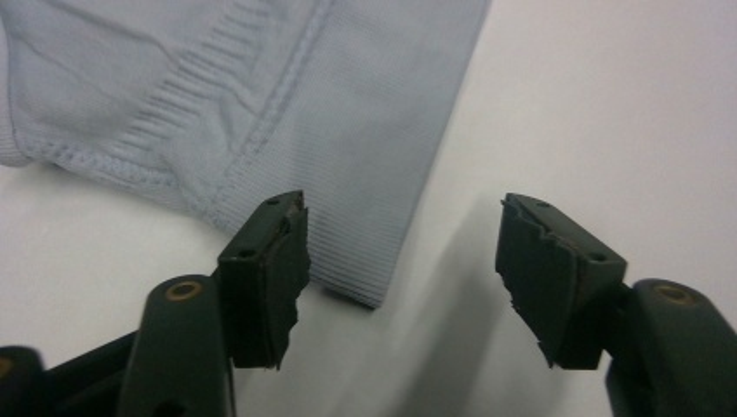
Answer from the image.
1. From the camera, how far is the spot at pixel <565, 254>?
Around 2.8 inches.
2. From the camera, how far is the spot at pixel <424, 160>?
Around 5.2 inches.
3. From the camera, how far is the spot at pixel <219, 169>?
Around 4.4 inches.
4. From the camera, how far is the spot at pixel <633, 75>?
Around 5.5 inches.
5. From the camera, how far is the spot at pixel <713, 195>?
Around 4.8 inches.
